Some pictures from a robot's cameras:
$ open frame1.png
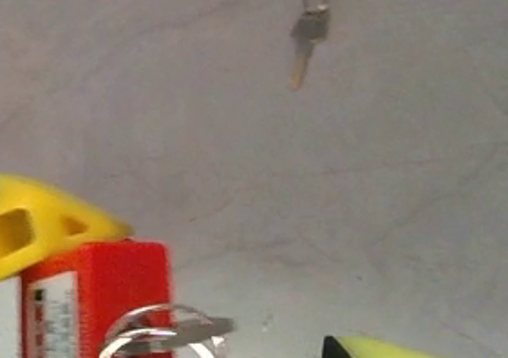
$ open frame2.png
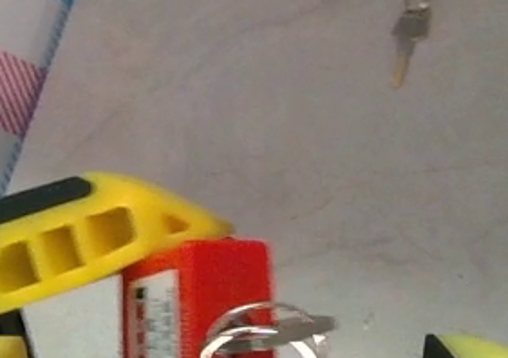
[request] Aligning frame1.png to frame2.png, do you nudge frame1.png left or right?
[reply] right
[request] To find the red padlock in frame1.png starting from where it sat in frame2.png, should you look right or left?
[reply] left
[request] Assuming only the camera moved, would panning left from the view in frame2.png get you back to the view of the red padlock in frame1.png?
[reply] no
